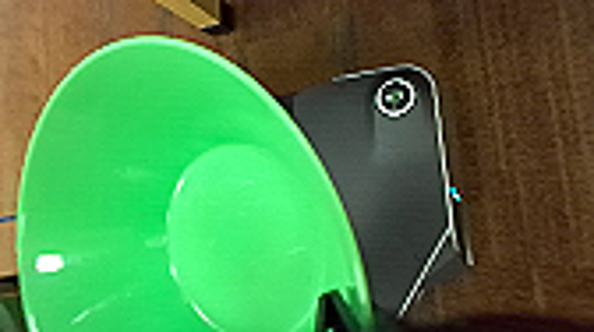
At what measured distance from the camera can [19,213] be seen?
0.568ft

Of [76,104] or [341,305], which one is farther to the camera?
[76,104]

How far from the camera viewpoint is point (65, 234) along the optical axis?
176mm

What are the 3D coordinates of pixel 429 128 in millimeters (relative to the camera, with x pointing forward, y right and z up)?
(443, 185, 51)

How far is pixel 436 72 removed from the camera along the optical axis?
70.6cm

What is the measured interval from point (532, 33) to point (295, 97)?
0.50m

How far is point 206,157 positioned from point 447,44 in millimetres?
687

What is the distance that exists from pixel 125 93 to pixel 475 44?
72.3 centimetres

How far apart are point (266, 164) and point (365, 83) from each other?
36.6cm

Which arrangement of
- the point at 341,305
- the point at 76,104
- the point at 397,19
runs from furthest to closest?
the point at 397,19 > the point at 76,104 > the point at 341,305

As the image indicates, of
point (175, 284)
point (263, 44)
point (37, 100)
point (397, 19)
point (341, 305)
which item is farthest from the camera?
point (37, 100)

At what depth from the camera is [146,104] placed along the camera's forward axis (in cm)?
16.9

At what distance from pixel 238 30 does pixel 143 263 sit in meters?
0.89

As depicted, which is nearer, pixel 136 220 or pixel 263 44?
pixel 136 220

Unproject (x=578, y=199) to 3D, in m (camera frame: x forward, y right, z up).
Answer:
(0.595, 0.526, -0.063)

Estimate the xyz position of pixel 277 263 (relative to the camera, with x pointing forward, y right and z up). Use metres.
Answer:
(0.166, -0.010, -0.051)

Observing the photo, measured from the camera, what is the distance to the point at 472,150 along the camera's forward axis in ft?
2.19

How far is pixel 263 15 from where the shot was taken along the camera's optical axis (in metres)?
0.90

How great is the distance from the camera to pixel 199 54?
0.13 m

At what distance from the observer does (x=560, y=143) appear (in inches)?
23.97

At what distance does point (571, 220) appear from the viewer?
1.964 ft

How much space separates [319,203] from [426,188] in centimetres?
34.7

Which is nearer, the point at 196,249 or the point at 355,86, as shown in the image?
the point at 196,249
